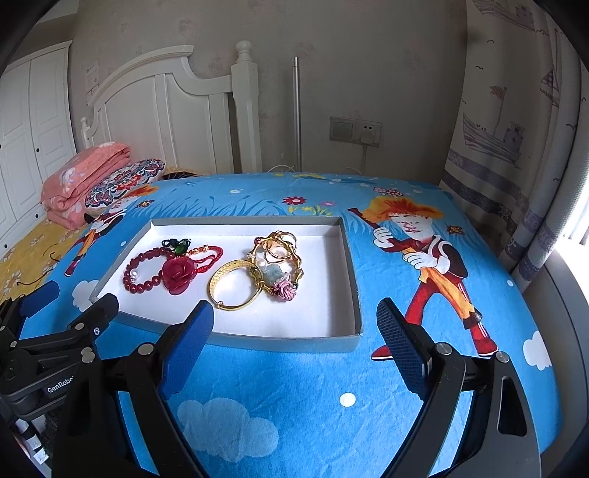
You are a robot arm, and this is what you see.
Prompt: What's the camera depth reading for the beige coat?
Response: No beige coat in view, so I can't say.

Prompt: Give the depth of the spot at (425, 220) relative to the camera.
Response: The spot at (425, 220) is at a depth of 34.6 centimetres.

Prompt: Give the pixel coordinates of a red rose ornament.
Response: (179, 276)

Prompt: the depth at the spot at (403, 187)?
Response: In camera coordinates, the spot at (403, 187) has a depth of 45.4 centimetres.

